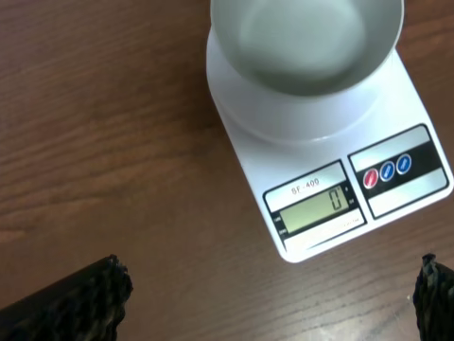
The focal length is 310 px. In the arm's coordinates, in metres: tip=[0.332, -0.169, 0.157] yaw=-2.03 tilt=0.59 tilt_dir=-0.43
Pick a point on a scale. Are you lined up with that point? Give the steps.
Scale: at (348, 189)
Spot straight below the gripper: (275, 238)
Error right in the picture ≈ 0.058 m
Error up in the picture ≈ 0.039 m
Picture right, in the arm's axes = (cos(yaw), sin(yaw)) = (cos(-2.03), sin(-2.03)) = (-0.443, -0.896)
Picture up, in the arm's axes = (-sin(yaw), cos(yaw)) = (0.896, -0.443)
Move = error right · picture right + error up · picture up = 0.058 · (-0.443, -0.896) + 0.039 · (0.896, -0.443) = (0.009, -0.069) m
Target = tip + move = (0.332, -0.169) + (0.009, -0.069) = (0.341, -0.238) m
Length of the move = √(0.009² + (-0.069)²) = 0.070 m
Lined up (within 0.02 m)? 0.070 ≥ 0.02, so no
